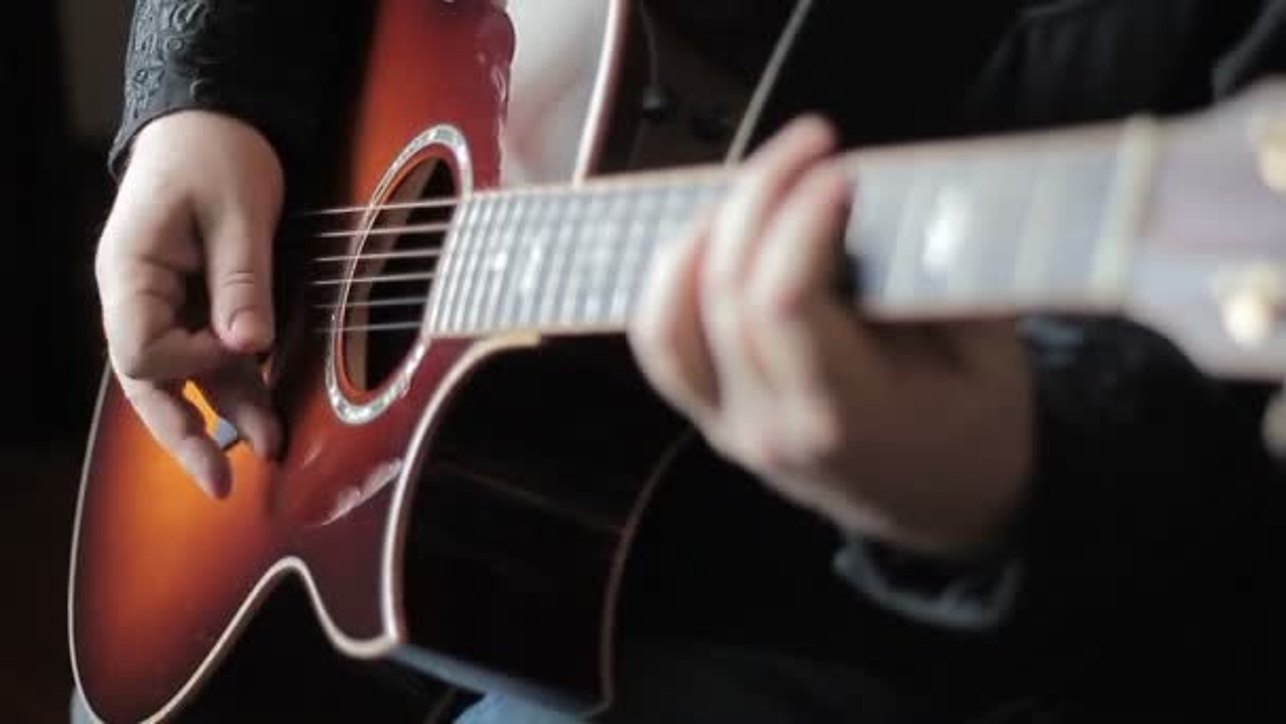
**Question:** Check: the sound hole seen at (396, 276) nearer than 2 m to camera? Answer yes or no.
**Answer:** Yes

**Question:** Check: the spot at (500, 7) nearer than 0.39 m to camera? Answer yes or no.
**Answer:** No

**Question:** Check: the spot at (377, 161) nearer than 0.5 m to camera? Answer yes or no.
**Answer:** No

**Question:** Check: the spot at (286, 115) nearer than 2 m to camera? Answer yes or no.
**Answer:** Yes

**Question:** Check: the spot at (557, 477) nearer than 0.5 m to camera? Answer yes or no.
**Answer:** No

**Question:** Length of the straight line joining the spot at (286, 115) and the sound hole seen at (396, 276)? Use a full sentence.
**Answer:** The distance from the spot at (286, 115) to the sound hole seen at (396, 276) is 0.169 m.

